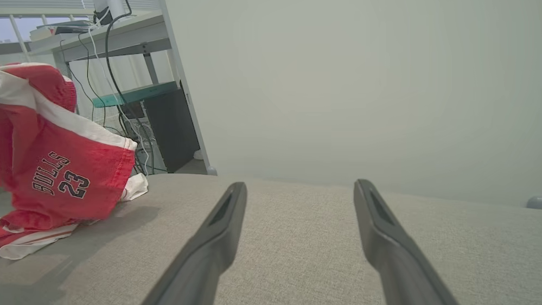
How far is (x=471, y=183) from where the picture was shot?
21.81 inches

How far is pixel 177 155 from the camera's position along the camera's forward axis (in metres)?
1.691

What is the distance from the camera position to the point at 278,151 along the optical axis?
0.790m

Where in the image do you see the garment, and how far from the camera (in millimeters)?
(53, 165), 345 millimeters

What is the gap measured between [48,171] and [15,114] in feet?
0.266

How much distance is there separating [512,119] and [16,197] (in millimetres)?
820

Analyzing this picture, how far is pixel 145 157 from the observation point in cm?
159.3

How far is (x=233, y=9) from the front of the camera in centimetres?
69.9

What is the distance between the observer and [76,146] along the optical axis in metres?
0.348

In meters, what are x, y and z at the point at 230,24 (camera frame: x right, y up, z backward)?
(-0.102, 0.330, -0.720)

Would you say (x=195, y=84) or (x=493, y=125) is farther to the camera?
(x=195, y=84)

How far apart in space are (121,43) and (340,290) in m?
1.139

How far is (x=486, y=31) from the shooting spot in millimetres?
456

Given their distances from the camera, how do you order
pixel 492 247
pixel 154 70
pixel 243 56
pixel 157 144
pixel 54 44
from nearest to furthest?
pixel 492 247, pixel 243 56, pixel 54 44, pixel 157 144, pixel 154 70

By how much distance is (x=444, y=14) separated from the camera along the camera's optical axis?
48.1 cm

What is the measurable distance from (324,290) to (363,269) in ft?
0.147

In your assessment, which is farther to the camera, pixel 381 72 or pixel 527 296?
pixel 381 72

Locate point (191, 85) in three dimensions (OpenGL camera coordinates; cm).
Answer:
(-24.4, 20.6, -86.6)
